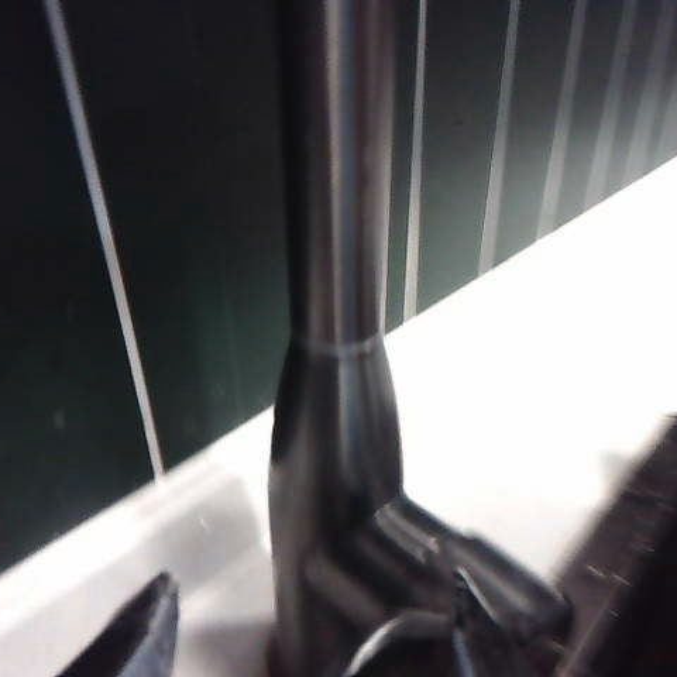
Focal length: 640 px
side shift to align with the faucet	Right by 1.3 cm
